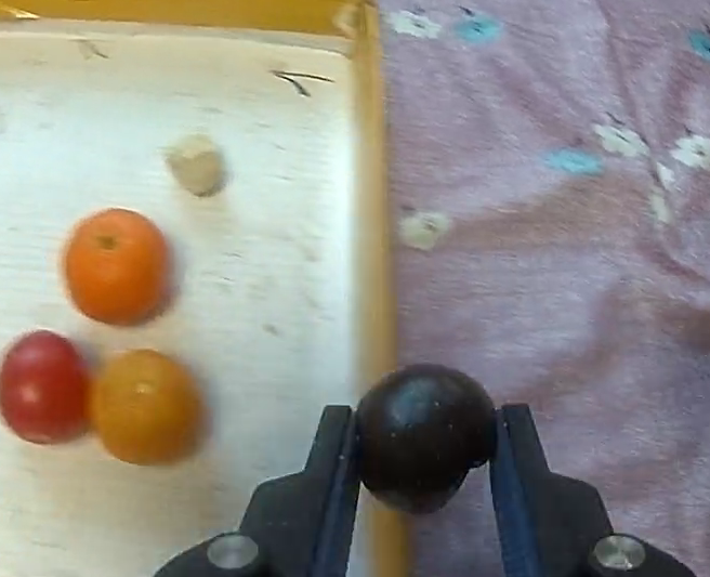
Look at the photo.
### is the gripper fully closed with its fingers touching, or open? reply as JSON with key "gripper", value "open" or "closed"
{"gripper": "open"}

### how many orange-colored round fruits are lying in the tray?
two

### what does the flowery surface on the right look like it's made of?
It looks like a soft, fuzzy fabric.

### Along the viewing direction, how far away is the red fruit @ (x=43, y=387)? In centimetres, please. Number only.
16.6

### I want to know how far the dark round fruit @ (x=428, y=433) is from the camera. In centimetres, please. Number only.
11.1

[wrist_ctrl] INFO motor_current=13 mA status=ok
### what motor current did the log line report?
13 mA

